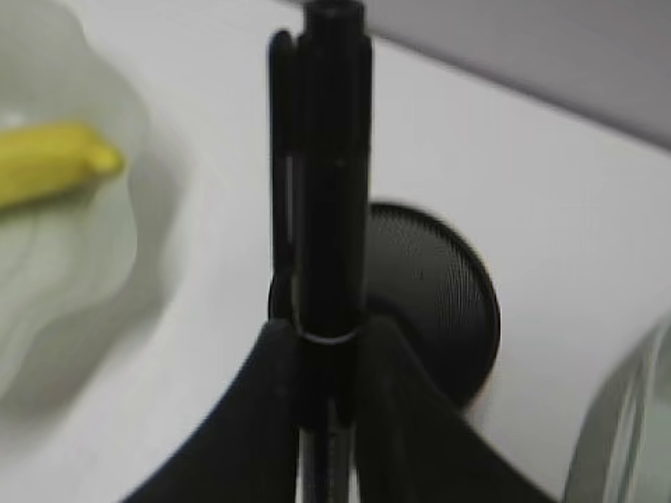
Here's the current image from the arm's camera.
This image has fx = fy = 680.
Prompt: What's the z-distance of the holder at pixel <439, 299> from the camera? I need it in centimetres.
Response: Roughly 24.0 centimetres from the viewpoint.

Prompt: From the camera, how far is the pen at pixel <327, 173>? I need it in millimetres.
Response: Looks like 90 millimetres.

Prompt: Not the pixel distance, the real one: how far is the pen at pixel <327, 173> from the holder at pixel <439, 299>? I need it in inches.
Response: My estimate is 6.2 inches.

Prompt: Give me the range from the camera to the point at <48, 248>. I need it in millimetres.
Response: Its depth is about 323 millimetres.

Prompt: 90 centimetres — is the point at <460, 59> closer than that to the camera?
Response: Yes.

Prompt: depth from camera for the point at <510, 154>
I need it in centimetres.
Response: The point at <510, 154> sits about 37.4 centimetres away.

